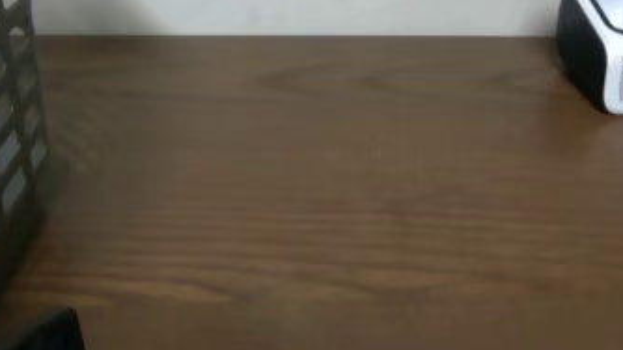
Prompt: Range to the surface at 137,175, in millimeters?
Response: 418 millimeters

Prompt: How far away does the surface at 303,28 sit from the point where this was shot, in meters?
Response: 0.593 meters

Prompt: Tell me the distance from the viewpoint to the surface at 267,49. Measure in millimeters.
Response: 572 millimeters

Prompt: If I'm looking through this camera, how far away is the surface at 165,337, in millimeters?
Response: 310 millimeters

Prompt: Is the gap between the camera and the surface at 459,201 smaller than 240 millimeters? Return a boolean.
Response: False

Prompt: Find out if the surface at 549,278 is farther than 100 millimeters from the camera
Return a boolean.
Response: True

